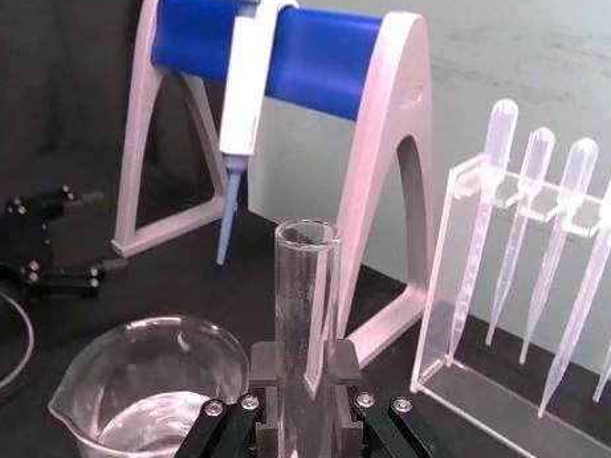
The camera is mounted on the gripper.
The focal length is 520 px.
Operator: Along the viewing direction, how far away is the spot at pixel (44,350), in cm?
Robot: 44.3 centimetres
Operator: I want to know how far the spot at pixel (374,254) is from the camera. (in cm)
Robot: 97.3 centimetres
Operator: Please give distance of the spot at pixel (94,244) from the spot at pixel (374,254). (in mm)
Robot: 532 millimetres
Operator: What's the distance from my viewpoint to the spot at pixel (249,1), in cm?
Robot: 36.0 centimetres
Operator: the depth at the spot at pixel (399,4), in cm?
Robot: 74.1 centimetres
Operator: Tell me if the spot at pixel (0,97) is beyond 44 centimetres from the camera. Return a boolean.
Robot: true
